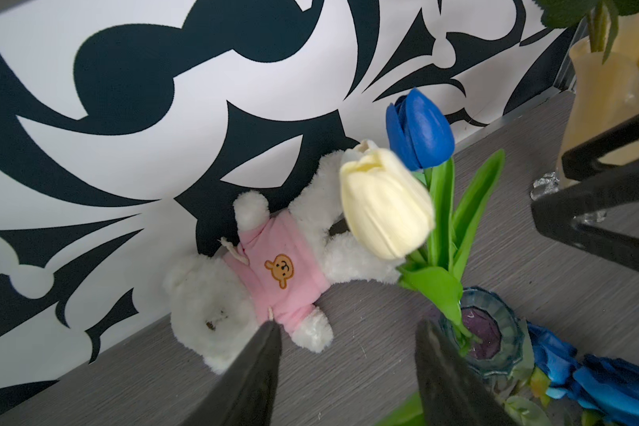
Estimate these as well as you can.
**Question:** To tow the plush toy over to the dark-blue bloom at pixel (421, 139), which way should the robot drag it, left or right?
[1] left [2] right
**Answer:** [2] right

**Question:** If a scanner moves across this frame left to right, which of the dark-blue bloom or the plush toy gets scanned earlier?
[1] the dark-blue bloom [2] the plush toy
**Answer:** [2] the plush toy

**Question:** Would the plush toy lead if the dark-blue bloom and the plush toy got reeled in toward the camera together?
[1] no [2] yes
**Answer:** [1] no

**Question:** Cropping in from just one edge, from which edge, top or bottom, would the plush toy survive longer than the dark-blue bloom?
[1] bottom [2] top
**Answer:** [2] top

